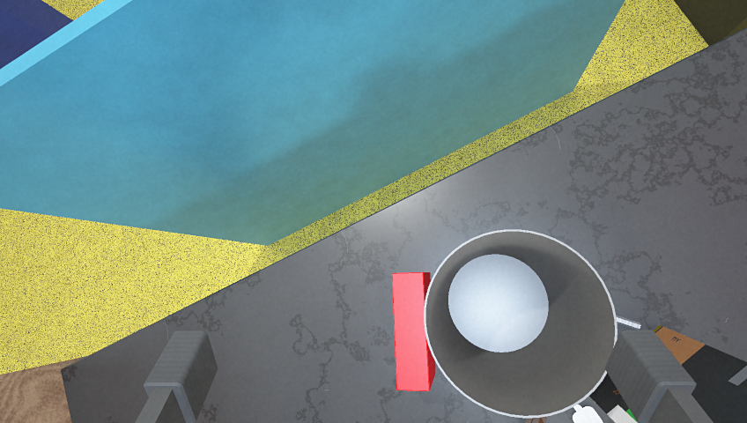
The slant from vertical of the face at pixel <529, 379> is 2 deg.
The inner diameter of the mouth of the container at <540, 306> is 11.9 cm.
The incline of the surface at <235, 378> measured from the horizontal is 0 deg.
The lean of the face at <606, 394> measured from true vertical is 10 deg.
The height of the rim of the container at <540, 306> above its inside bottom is 16.9 cm.
